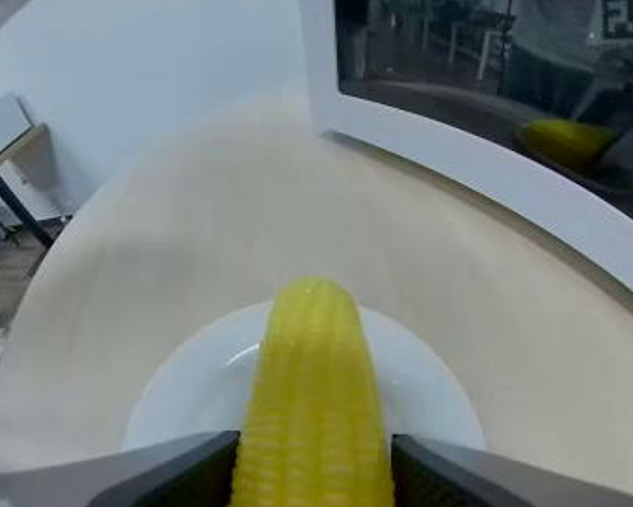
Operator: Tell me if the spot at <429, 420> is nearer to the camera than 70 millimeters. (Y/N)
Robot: N.
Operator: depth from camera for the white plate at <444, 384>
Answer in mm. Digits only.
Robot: 105
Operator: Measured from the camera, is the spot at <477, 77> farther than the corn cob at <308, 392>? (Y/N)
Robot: Y.
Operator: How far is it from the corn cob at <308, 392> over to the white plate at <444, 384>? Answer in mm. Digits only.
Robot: 60
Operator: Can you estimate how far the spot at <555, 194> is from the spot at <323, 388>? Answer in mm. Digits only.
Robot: 182
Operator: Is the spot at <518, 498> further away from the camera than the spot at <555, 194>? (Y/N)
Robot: N.
